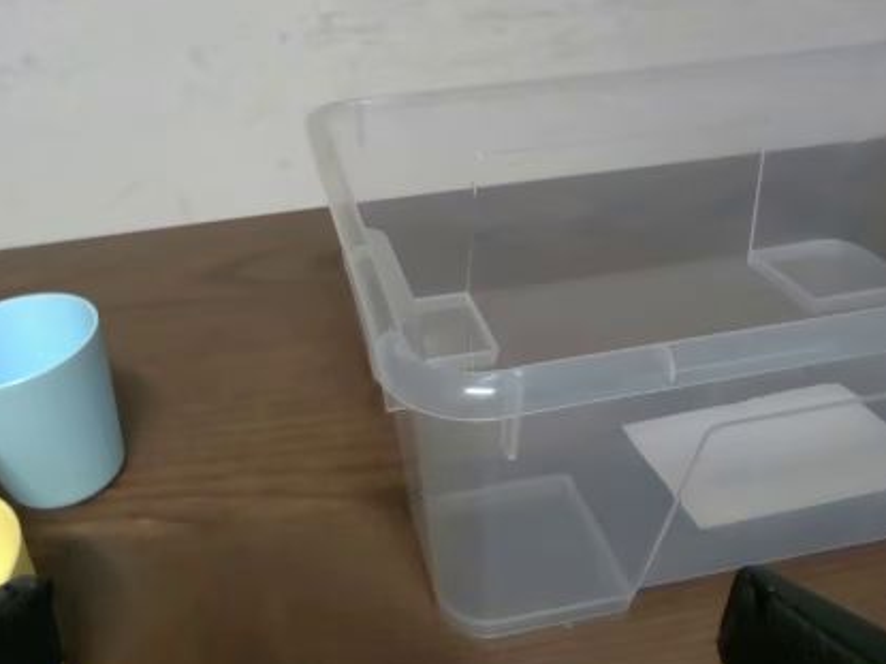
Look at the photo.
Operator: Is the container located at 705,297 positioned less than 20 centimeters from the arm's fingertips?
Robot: no
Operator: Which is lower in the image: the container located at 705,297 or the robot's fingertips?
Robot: the robot's fingertips
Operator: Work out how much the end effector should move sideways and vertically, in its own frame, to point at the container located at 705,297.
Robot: 21.2 centimeters right and 8.6 centimeters down
